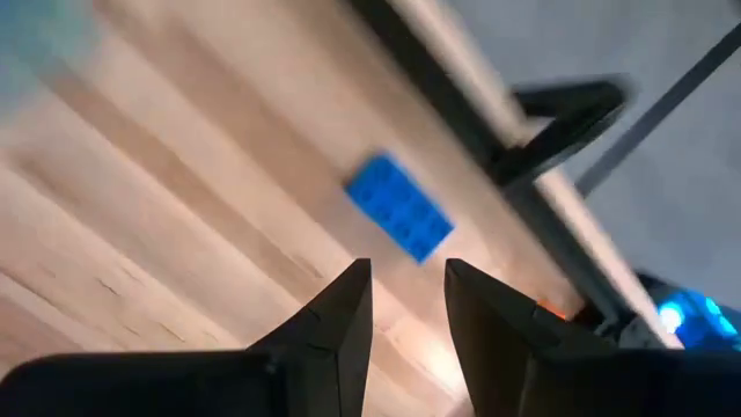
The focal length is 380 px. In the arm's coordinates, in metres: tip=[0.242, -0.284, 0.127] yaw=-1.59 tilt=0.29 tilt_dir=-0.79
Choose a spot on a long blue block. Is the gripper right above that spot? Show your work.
Long blue block: at (397, 207)
Going straight down, the gripper lands at: (352, 208)
Gap right in the image ≈ 0.024 m
Gap up in the image ≈ 0.002 m
Image right, in the arm's axes = (cos(yaw), sin(yaw)) = (cos(-1.59), sin(-1.59)) = (-0.019, -1.000)
Image up, in the arm's axes = (-sin(yaw), cos(yaw)) = (1.000, -0.019)
Move = gap right · image right + gap up · image up = 0.024 · (-0.019, -1.000) + 0.002 · (1.000, -0.019) = (0.002, -0.024) m
New position = tip + move = (0.242, -0.284) + (0.002, -0.024) = (0.244, -0.308) m
Length of the move = √(0.002² + (-0.024)²) = 0.024 m
Lined up (within 0.02 m)? 0.024 ≥ 0.02, so no
